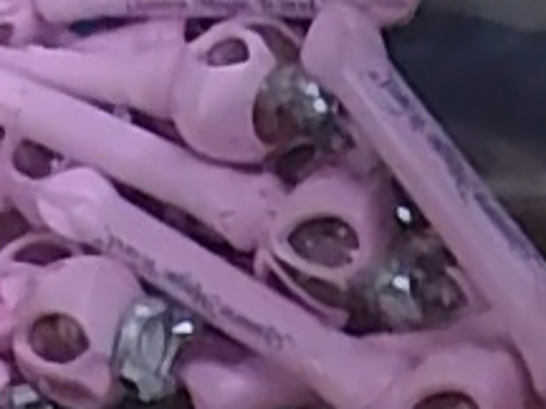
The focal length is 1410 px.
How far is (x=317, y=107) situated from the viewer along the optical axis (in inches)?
34.86

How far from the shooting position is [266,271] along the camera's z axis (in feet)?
2.835

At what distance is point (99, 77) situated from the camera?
3.119 ft

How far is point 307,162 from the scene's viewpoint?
93.1 cm

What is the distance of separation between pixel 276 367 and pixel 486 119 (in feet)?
0.706

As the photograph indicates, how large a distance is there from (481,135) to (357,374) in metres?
0.210

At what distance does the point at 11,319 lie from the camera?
2.751 ft

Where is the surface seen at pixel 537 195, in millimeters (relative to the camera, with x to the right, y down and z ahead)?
(171, -6, 950)

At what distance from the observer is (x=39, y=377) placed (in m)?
0.847

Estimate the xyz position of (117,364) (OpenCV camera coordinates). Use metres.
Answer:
(-0.093, 0.096, 0.838)

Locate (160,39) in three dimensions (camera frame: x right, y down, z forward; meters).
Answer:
(-0.075, -0.110, 0.936)

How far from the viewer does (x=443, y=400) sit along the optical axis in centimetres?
79.3

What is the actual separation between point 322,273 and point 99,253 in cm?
13.6

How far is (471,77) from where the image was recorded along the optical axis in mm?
906

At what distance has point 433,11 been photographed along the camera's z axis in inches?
35.31
